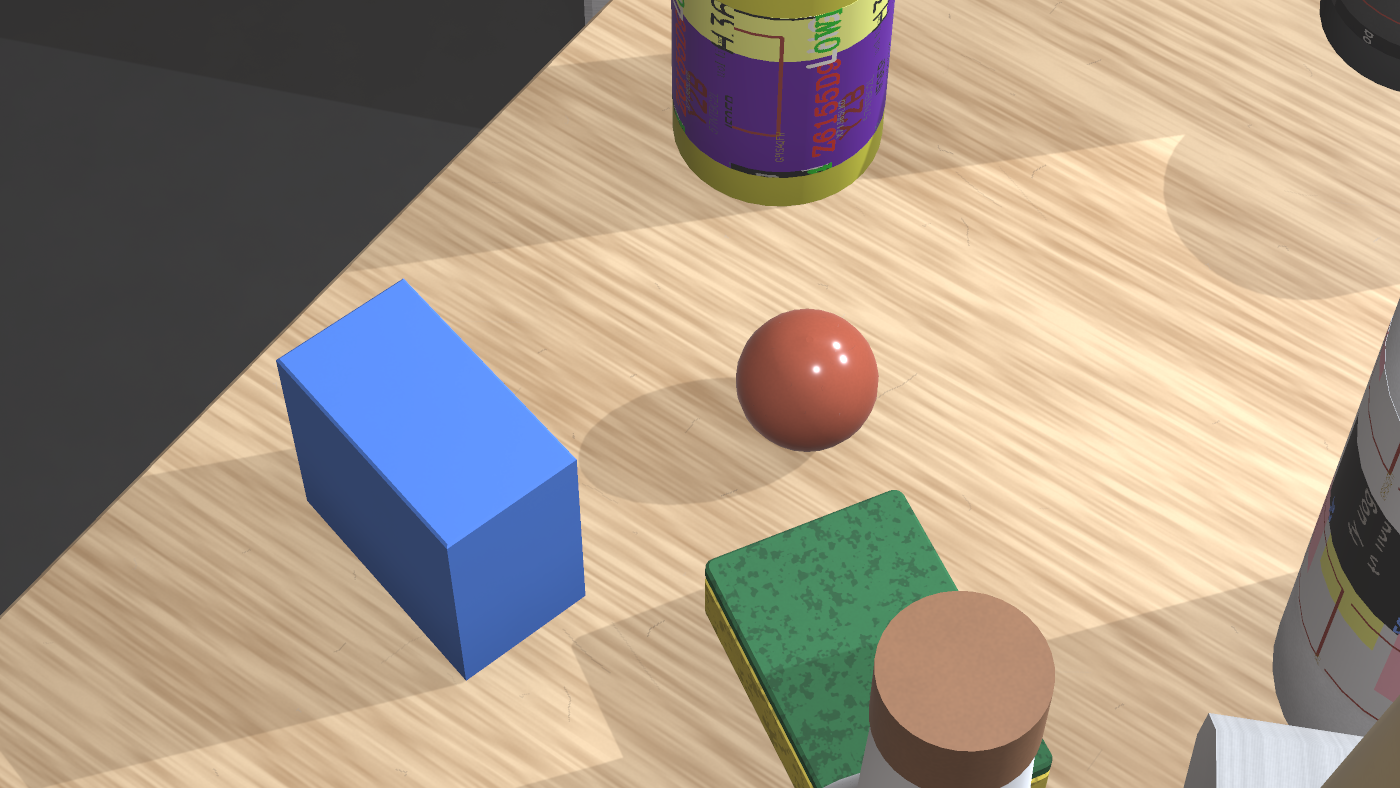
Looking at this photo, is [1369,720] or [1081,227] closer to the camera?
[1369,720]

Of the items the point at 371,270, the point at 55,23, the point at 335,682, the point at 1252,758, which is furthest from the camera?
the point at 55,23

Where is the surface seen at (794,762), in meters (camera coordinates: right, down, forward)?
(0.026, 0.102, 0.761)

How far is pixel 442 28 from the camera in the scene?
1.988 metres

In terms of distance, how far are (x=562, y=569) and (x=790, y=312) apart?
0.346 ft

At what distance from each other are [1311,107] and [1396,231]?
2.18 inches

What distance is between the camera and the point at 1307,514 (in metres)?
0.825

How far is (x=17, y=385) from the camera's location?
1.815 meters

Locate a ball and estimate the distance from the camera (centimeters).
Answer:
(807, 380), 80.4 centimeters

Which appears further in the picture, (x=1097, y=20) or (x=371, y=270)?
(x=1097, y=20)

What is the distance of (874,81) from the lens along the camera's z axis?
0.860m

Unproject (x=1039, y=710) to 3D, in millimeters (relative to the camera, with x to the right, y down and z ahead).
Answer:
(56, 52, 452)

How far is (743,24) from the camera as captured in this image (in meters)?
0.818

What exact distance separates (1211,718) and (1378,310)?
346 millimetres

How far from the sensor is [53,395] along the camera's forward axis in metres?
1.811

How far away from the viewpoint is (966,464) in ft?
2.736

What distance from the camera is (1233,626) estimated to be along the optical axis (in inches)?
31.63

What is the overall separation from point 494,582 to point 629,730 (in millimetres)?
61
